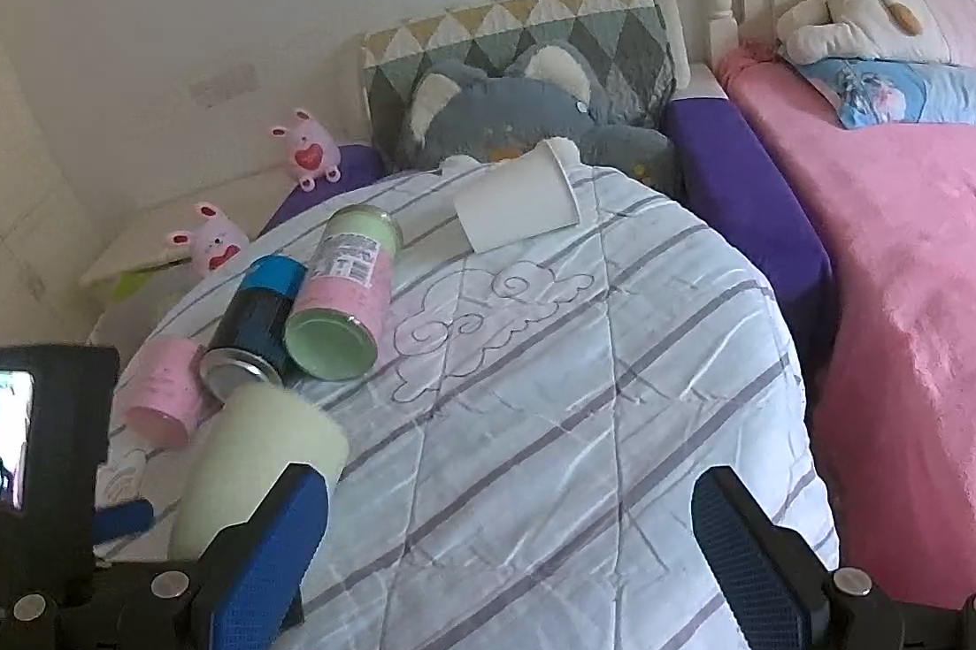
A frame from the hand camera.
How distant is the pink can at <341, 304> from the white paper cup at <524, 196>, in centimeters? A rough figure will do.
approx. 16 cm
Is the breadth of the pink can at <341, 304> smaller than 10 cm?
yes
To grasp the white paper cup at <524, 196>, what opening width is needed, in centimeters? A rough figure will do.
approx. 6 cm
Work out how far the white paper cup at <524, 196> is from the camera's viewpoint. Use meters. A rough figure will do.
approx. 0.40 m
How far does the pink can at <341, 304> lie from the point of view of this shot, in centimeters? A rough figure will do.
approx. 34 cm
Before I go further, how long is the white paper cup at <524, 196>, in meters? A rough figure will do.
approx. 0.09 m
